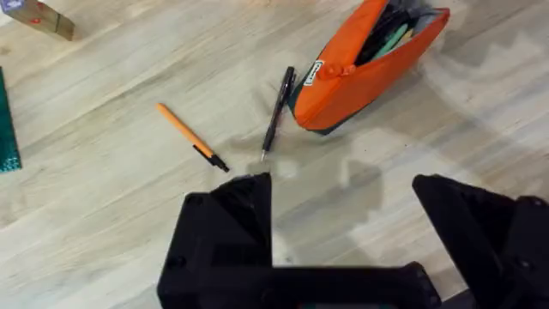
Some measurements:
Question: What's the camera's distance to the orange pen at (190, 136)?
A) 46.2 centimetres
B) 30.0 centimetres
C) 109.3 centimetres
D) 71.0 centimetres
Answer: A

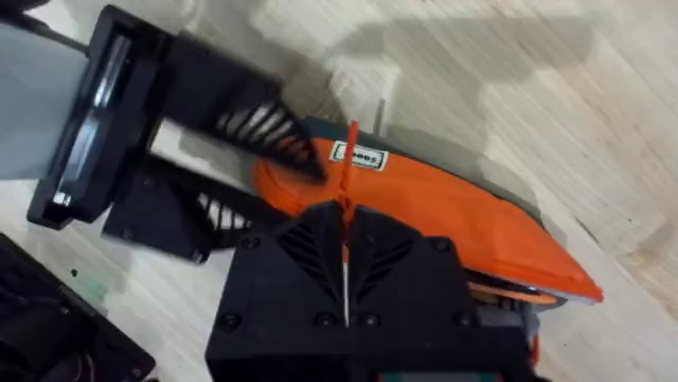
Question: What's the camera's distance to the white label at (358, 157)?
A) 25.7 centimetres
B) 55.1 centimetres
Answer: A

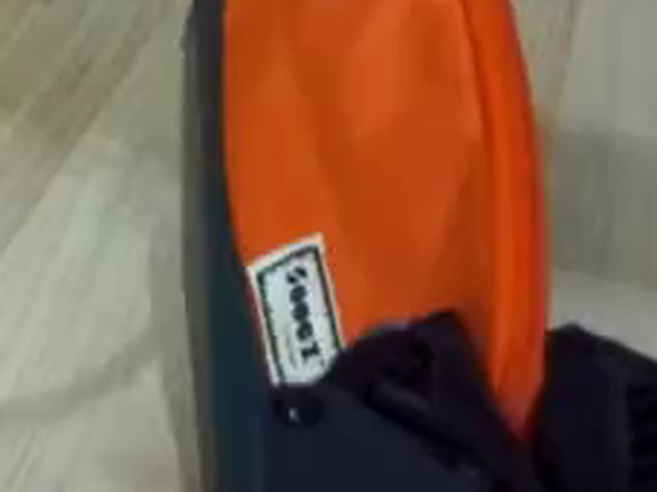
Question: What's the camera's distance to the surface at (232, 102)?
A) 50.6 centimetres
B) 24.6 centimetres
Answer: B

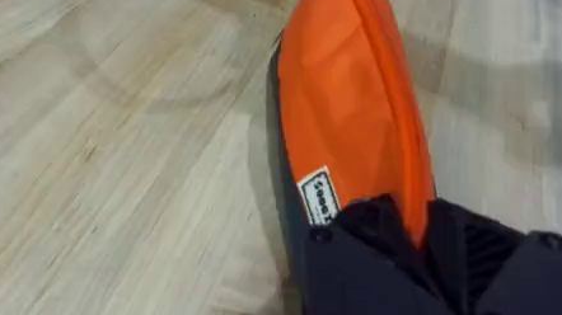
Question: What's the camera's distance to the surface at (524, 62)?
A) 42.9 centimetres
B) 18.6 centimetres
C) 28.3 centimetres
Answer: A

